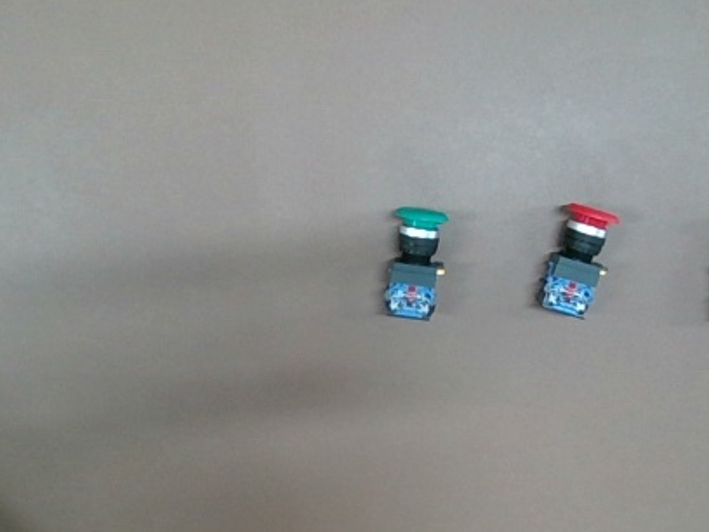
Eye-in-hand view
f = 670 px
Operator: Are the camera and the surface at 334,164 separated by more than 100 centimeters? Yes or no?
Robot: No
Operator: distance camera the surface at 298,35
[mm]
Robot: 497 millimeters
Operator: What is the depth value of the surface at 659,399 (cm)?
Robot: 49.9 centimeters
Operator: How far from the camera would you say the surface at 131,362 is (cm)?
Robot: 53.6 centimeters
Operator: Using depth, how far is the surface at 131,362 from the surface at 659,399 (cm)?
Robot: 41.4 centimeters
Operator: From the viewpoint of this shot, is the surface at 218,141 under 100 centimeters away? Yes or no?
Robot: Yes
